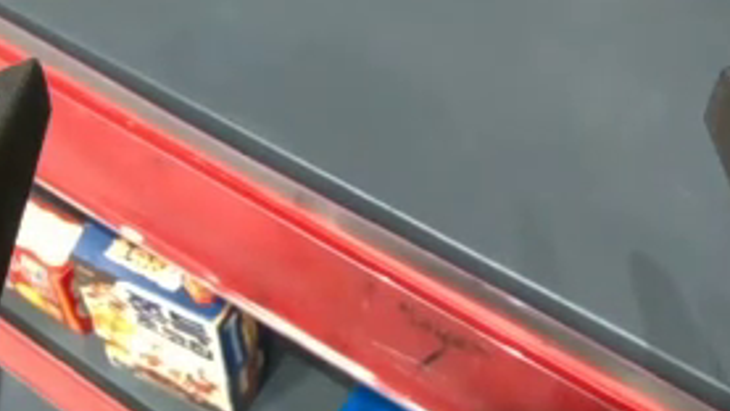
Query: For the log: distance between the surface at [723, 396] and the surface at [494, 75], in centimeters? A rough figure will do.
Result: Looks like 11 cm.
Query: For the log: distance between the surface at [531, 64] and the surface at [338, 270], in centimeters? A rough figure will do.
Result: Looks like 9 cm.
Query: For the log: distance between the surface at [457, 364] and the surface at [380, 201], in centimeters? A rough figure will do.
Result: Looks like 5 cm.
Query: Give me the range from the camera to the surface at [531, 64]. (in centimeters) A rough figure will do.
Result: 28 cm.
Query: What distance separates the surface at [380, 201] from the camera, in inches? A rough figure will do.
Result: That's 10 in.
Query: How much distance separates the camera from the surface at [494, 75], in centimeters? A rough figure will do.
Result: About 27 cm from the camera.
